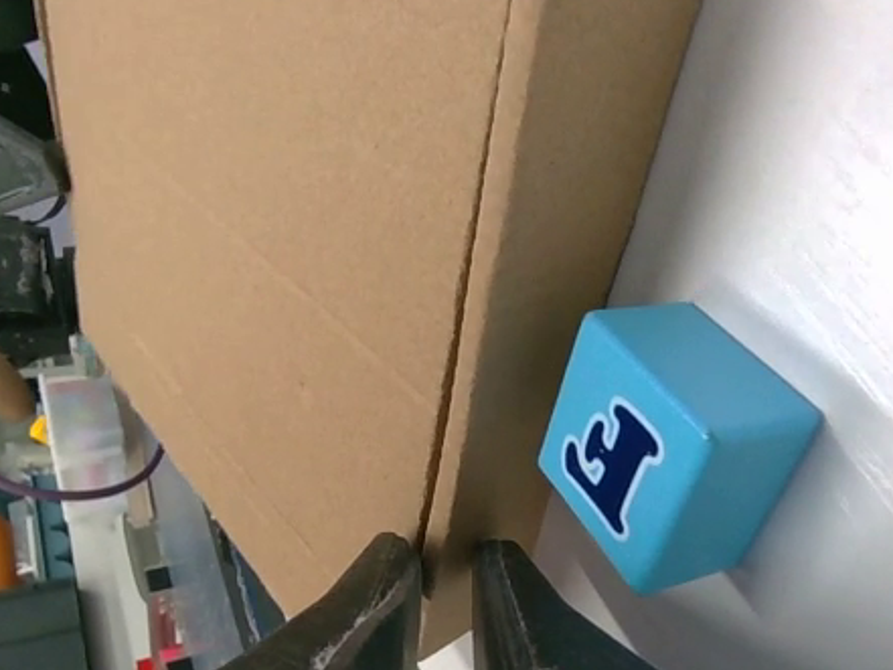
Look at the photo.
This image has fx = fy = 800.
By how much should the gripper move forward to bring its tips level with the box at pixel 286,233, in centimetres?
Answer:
Approximately 4.9 cm
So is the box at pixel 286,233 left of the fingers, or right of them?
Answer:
Left
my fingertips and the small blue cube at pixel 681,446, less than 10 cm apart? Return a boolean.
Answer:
True
